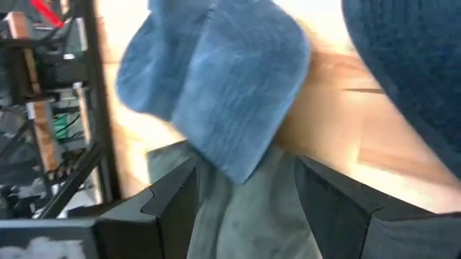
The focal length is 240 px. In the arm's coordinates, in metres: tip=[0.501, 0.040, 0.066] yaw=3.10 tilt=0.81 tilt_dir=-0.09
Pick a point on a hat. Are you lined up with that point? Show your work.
Hat: at (213, 71)
Where the gripper would land if lowered vertically: (320, 134)
Gap right in the image ≈ -0.053 m
Gap up in the image ≈ 0.040 m
Image right, in the arm's axes = (cos(yaw), sin(yaw)) = (cos(3.10), sin(3.10)) = (-0.999, 0.042)
Image up, in the arm's axes = (-sin(yaw), cos(yaw)) = (-0.042, -0.999)
Move = gap right · image right + gap up · image up = -0.053 · (-0.999, 0.042) + 0.040 · (-0.042, -0.999) = (0.051, -0.042) m
Target = tip + move = (0.501, 0.040) + (0.051, -0.042) = (0.552, -0.002) m
Length of the move = √(0.051² + (-0.042)²) = 0.066 m
Lined up (within 0.02 m)? 0.066 ≥ 0.02, so no
